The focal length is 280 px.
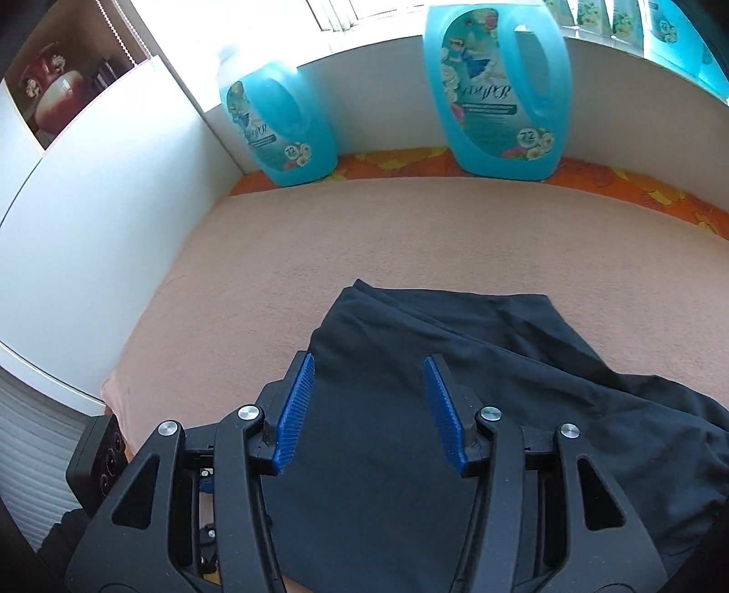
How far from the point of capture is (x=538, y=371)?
0.485 ft

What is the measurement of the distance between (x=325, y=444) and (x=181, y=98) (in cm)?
64.1

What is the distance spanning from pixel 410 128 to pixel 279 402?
380 millimetres

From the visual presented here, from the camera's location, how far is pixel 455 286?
0.226m

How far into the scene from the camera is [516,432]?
6.1 cm

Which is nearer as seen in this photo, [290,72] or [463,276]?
[463,276]

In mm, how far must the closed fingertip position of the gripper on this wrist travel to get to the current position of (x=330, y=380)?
81

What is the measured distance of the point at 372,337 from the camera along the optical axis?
0.204m

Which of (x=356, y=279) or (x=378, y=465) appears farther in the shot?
(x=356, y=279)

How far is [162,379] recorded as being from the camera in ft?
0.945

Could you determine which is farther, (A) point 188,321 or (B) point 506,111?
(A) point 188,321

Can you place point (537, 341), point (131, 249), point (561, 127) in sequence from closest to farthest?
point (537, 341) < point (561, 127) < point (131, 249)

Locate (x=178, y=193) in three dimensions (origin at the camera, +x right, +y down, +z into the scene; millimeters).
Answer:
(-374, -187, 449)

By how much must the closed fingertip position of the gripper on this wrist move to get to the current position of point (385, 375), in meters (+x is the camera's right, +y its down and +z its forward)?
(0.013, 0.025, 0.059)

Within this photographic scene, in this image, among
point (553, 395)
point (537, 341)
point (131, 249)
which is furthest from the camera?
point (131, 249)

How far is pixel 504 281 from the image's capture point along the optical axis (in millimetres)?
210

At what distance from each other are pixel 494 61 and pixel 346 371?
300mm

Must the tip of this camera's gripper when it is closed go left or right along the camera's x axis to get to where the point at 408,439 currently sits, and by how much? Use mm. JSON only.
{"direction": "right", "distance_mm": 27}

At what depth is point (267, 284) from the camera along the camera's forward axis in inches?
12.19

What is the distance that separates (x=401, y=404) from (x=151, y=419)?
12.91 inches

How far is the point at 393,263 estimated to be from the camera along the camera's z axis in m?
0.264

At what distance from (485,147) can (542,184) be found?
78mm

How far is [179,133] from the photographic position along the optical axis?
412mm

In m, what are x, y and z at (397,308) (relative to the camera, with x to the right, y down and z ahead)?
(0.026, 0.017, 0.217)

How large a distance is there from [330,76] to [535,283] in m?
0.363

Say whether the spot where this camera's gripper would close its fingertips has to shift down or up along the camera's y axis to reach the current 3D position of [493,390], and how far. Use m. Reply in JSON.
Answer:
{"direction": "down", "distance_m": 0.029}

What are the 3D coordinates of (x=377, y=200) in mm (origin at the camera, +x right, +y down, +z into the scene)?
(15, -106, 330)
